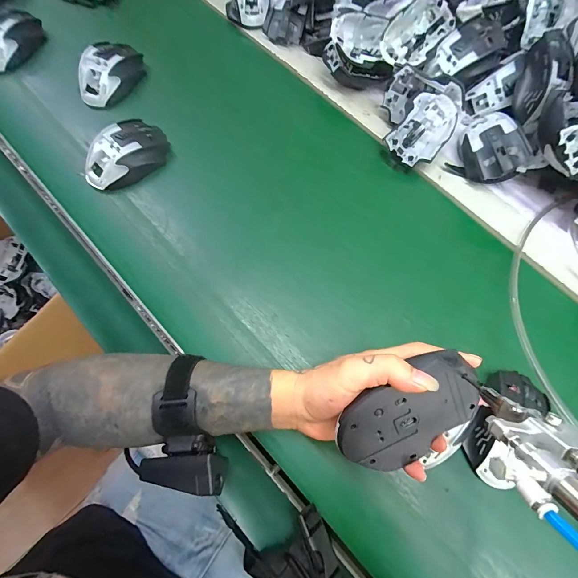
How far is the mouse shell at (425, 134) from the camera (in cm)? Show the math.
Opposite edges: (448, 97), (399, 162)
Real size ≈ 11.6 cm
Size in pixels = sqrt((448 - 399)^2 + (162 - 97)^2) = 81 px
Focal length ≈ 310 px
Distance from the camera = focal length * real size / size in pixels = 310 * 11.6 / 81 = 44.4 cm
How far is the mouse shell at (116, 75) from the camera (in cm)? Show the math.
Opposite edges: (78, 74), (146, 74)
Real size ≈ 10.2 cm
Size in pixels = 146 - 78 = 68 px
Distance from the camera = focal length * real size / size in pixels = 310 * 10.2 / 68 = 46.5 cm
